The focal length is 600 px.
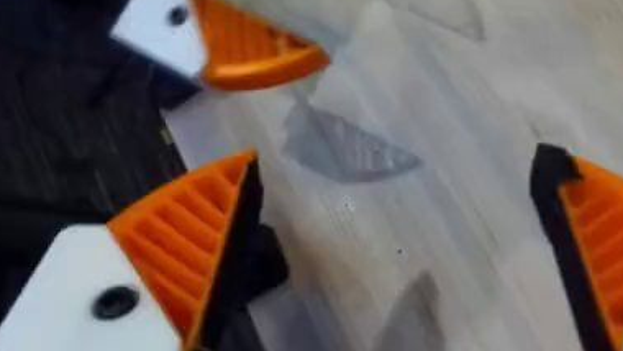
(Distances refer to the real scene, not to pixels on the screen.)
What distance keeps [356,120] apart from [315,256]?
0.104m

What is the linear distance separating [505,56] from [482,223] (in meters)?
0.120

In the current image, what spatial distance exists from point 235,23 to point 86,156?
4.943 ft

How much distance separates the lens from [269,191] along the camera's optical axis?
0.461m

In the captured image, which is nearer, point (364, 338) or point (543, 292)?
point (543, 292)

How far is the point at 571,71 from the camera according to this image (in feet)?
1.275

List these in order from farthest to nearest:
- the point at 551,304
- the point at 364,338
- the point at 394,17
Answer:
the point at 394,17, the point at 364,338, the point at 551,304

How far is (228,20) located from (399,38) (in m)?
0.193

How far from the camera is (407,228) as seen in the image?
1.356ft

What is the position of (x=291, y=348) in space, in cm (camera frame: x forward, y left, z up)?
(42.9, 1.3, -12.0)

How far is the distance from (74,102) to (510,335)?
62.78 inches

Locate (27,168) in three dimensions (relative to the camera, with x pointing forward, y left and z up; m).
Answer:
(1.749, 0.766, 0.024)

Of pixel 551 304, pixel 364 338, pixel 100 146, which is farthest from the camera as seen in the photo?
pixel 100 146

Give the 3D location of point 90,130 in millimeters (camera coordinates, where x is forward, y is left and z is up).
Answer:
(1695, 585, 124)

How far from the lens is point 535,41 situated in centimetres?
40.2

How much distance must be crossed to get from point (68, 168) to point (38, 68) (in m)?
0.337

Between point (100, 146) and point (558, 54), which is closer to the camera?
point (558, 54)

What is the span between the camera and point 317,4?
0.476 meters

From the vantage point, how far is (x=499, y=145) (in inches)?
15.70

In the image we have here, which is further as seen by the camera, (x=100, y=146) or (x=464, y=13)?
(x=100, y=146)

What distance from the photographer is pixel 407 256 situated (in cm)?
40.9

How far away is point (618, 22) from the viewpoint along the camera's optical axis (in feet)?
1.251

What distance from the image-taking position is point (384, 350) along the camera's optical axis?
1.323 feet
